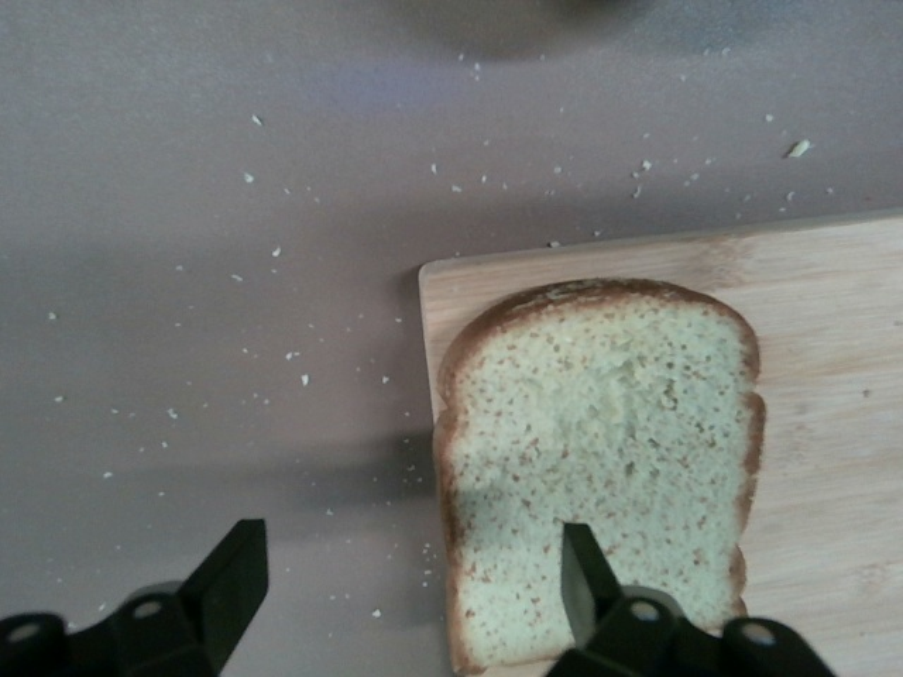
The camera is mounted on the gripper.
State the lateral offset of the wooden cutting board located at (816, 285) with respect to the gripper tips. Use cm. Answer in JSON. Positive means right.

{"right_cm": 13.3}

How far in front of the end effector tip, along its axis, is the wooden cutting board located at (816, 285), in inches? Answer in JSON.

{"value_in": 1.0}

